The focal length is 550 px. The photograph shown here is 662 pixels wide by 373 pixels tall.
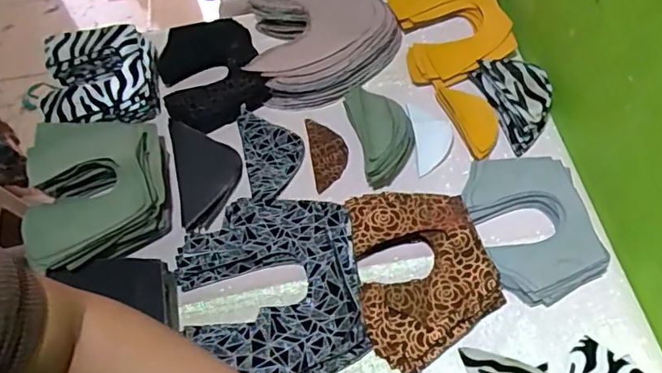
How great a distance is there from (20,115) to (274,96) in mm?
1388

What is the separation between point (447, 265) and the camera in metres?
0.55

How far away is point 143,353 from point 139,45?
1.600ft

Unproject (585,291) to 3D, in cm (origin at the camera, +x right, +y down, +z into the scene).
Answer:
(25.5, 10.5, 55.0)

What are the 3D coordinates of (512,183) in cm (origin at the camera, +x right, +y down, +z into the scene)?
(19.8, -0.4, 60.1)

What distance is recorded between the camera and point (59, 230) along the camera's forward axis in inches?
22.81

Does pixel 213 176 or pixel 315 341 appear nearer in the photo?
pixel 315 341

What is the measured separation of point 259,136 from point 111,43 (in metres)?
0.24

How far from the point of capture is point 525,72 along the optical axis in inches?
25.61

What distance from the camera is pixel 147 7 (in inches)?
83.96

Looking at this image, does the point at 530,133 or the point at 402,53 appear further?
the point at 402,53

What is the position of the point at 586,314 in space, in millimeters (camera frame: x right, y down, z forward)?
(250, 125, 538)

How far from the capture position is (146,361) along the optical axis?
0.37 m

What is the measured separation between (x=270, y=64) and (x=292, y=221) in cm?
21.5

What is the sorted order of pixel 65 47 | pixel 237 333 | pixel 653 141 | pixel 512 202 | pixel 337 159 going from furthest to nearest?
pixel 65 47 → pixel 337 159 → pixel 512 202 → pixel 237 333 → pixel 653 141

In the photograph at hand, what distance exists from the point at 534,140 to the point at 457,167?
95mm

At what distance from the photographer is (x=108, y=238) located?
23.00 inches

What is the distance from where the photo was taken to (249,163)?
0.66m

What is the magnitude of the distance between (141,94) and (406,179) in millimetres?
348

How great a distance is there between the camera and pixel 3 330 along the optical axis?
1.010ft

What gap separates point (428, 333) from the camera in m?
0.52

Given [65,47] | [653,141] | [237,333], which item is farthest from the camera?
[65,47]

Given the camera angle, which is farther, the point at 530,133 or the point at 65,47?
the point at 65,47
